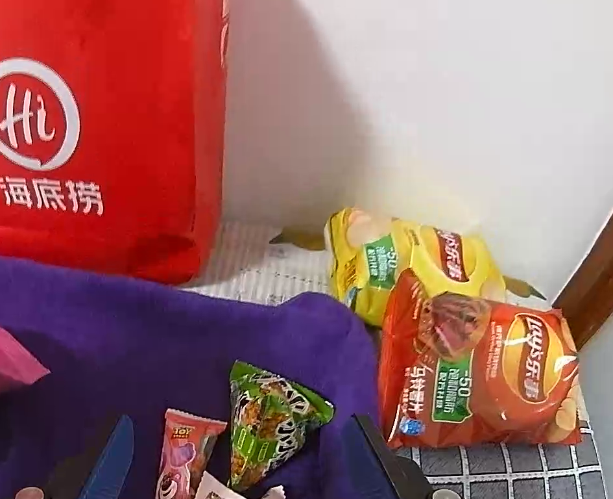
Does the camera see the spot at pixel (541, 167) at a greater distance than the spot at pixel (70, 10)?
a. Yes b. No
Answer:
a
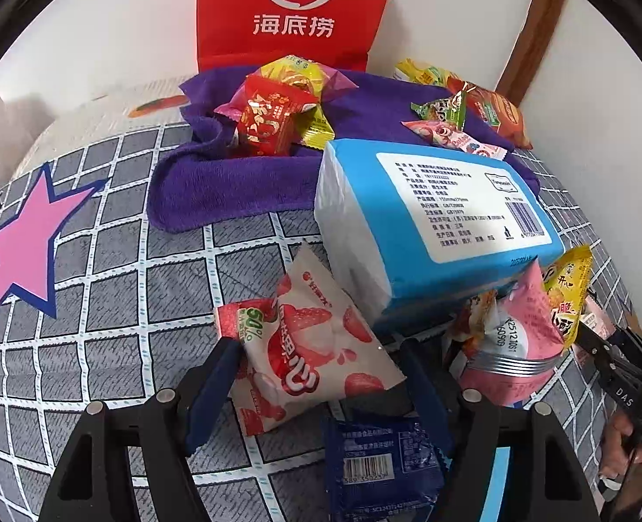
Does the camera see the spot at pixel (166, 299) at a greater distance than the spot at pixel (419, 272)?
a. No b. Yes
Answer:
b
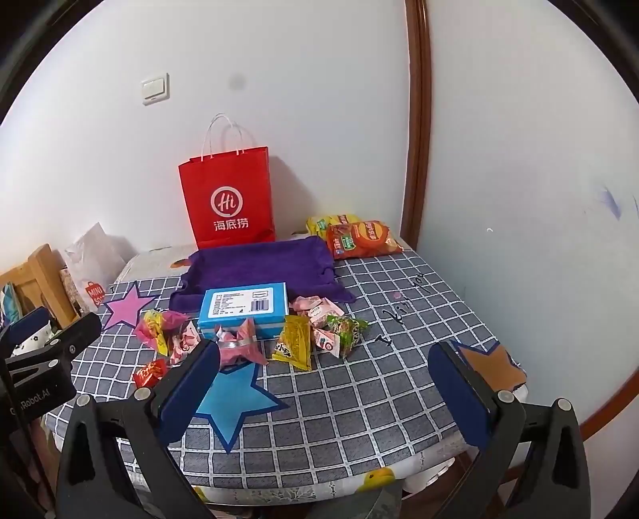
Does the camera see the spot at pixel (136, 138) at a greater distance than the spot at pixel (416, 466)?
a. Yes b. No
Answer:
a
